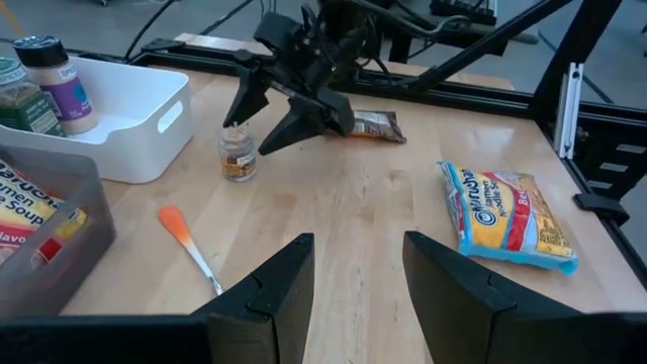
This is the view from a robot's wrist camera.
(1) If someone said the small brown snack packet near [376, 122] is to the right of the utensil near [169, 213] in this photo, would they be right?
[A] yes
[B] no
Solution: A
(2) If the two objects switched spots, which would shift right in the camera's view, the utensil near [169, 213] or the small brown snack packet near [376, 122]?
[A] the small brown snack packet
[B] the utensil
Solution: B
